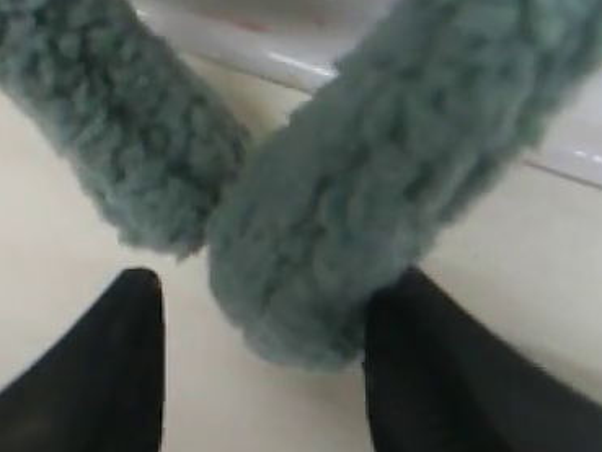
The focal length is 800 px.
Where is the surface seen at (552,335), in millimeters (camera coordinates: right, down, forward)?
(47, 20, 160)

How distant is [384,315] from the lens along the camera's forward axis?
10.6 centimetres

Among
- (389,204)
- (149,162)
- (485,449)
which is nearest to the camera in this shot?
(485,449)

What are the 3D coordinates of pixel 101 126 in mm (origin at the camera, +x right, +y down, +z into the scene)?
(-27, -13, 107)

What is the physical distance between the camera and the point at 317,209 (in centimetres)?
9.7

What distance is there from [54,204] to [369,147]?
0.352 ft

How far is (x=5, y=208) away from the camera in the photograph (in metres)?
0.18

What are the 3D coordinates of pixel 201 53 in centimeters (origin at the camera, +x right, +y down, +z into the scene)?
(-2.1, -3.6, 16.4)

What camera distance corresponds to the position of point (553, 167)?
0.515ft

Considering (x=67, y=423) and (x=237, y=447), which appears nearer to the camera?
(x=67, y=423)

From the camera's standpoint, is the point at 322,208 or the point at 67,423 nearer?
the point at 67,423

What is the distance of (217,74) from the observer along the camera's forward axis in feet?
0.54

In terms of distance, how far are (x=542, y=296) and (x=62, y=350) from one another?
0.10 m

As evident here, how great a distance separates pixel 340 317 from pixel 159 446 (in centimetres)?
3.1

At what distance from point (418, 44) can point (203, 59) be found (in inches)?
3.58

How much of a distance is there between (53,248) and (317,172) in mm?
101

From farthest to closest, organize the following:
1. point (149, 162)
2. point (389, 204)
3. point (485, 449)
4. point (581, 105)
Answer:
point (581, 105), point (149, 162), point (389, 204), point (485, 449)

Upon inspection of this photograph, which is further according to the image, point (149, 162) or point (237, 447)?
point (237, 447)

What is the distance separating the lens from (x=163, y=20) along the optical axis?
0.539 ft

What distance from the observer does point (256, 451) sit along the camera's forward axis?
0.568 feet

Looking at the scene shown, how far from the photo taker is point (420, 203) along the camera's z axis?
90 mm

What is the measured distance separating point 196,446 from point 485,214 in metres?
0.08

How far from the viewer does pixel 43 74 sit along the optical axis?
0.325 ft
